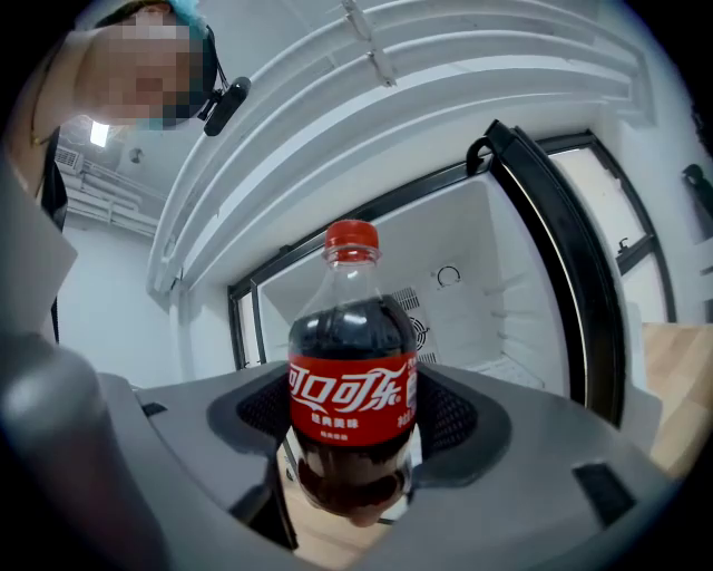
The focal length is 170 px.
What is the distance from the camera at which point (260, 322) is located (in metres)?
0.263

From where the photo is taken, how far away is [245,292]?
143.0 centimetres

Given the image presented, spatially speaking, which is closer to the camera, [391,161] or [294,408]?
[294,408]

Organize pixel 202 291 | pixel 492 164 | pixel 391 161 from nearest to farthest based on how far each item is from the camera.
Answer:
pixel 492 164
pixel 391 161
pixel 202 291

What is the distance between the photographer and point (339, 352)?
0.057m

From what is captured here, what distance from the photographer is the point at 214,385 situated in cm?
4.4

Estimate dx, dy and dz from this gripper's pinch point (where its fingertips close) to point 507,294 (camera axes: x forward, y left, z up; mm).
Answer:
(74, -206, 34)

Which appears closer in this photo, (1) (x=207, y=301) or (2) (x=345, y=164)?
(2) (x=345, y=164)

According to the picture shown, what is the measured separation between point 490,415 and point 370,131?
3.566 ft

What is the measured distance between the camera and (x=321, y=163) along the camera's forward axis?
0.844 meters

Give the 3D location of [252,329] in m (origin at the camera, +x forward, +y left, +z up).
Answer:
(1.339, 0.949, -0.440)

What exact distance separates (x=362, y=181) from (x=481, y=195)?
0.796 m

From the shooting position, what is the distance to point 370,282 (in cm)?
7.7

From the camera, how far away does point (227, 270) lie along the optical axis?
50.78 inches

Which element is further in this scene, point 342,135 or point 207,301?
point 207,301

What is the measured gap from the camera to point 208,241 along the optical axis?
112.9 cm

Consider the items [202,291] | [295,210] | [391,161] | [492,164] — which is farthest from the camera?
[202,291]

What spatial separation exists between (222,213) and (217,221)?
10.3cm

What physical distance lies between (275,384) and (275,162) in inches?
42.78

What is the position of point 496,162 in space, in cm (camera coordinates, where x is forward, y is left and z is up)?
(11.8, -13.7, 11.7)

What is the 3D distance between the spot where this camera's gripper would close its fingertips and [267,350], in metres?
0.211

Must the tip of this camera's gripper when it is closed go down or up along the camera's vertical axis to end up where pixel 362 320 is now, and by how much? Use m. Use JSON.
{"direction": "up", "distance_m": 0.038}

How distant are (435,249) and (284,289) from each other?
27.4 cm

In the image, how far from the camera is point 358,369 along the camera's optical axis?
5.6cm

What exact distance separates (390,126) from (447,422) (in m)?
1.072

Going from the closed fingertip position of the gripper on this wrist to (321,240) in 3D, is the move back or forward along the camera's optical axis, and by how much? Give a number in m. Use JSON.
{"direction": "forward", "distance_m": 0.113}

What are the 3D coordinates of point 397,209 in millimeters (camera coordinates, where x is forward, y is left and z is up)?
(178, -44, 80)
